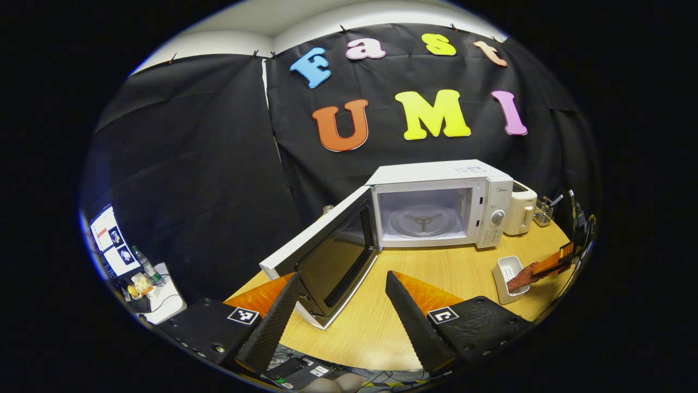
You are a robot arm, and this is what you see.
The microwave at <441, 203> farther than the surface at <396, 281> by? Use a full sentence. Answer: From the viewpoint, the microwave at <441, 203> is farther than the surface at <396, 281> by approximately 18.2 inches.
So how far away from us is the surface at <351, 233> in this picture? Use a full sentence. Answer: In this image, the depth of the surface at <351, 233> is roughly 14.9 inches.
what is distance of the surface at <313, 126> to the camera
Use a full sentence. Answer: The z-distance from the camera to the surface at <313, 126> is 32.7 inches.
